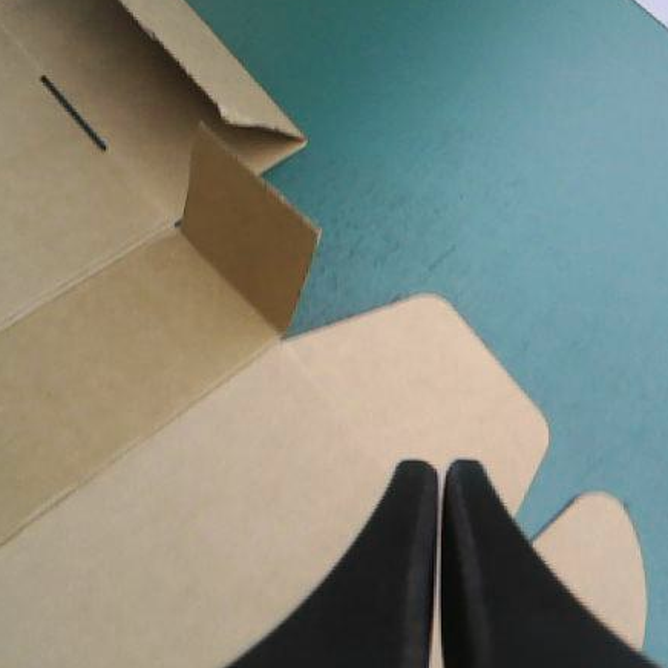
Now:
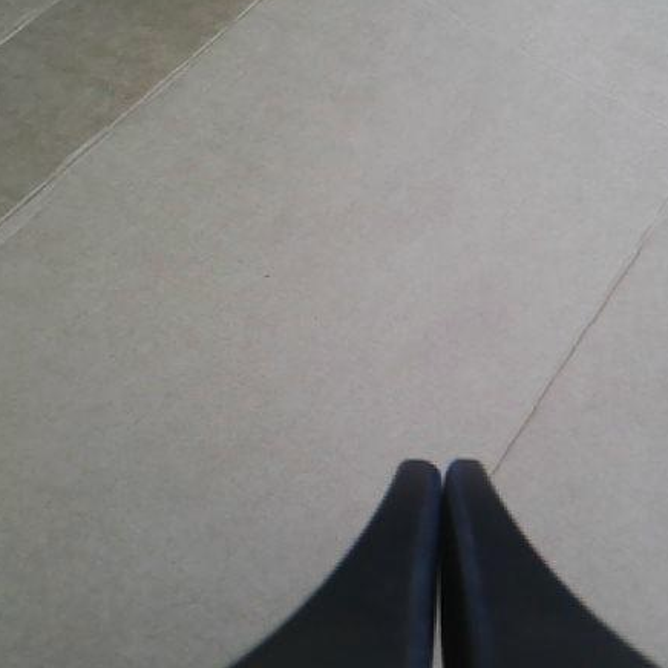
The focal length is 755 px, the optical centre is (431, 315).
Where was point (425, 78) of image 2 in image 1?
[321, 478]
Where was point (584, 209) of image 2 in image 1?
hidden
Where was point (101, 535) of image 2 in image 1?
out of view
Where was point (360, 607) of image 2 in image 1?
on the gripper
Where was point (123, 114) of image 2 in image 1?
[89, 460]
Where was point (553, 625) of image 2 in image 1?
on the gripper
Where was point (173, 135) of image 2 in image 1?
[124, 492]
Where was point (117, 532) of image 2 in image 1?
out of view
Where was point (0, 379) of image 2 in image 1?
out of view
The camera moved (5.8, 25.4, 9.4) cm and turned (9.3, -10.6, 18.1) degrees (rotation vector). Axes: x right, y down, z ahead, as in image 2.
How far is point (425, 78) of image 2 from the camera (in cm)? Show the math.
Match in image 1: (321, 478)
Lens distortion: small
Without the rotation = (321, 478) rotated by (-9.3, 10.6, -18.1) degrees = (536, 615)
Disparity in y = 615 - 78 = 537 px
Pixels from centre = 615 - 315 = 300 px
Depth = (focal length · move down - pixels from centre · move ahead) / disparity = (755 · 25.4 - 300 · 9.4) / 537 = (19177 - 2820) / 537 = 16357 / 537 = 30.5 cm
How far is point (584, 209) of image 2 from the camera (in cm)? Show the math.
Match in image 1: hidden, so can't triangulate
Depth by eye ≈ 27.3 cm
